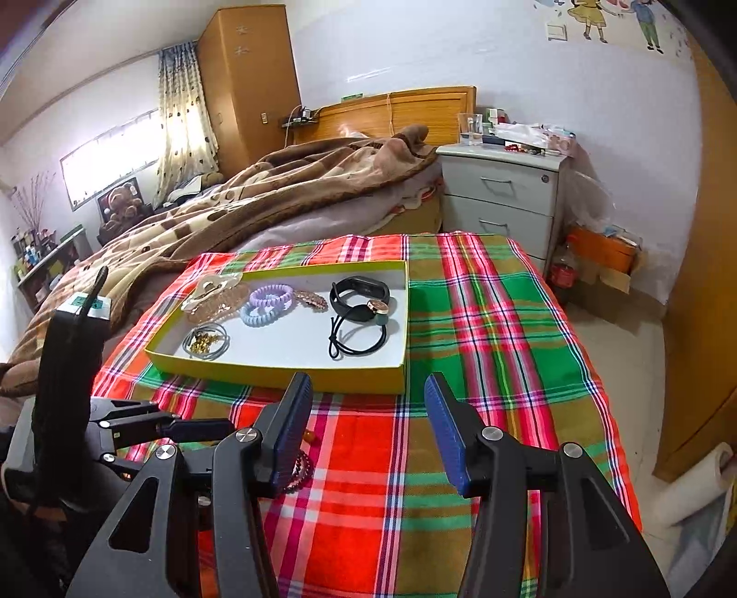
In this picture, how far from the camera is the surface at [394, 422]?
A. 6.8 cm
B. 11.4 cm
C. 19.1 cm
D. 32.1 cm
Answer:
C.
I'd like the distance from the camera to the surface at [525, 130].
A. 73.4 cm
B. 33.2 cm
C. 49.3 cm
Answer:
A.
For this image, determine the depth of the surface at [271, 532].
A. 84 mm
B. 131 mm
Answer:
B.
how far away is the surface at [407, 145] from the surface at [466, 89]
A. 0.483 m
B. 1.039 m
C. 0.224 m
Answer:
A.
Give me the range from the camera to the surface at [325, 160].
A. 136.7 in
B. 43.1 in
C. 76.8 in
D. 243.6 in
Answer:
B.
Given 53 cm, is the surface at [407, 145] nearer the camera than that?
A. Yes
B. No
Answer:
B.
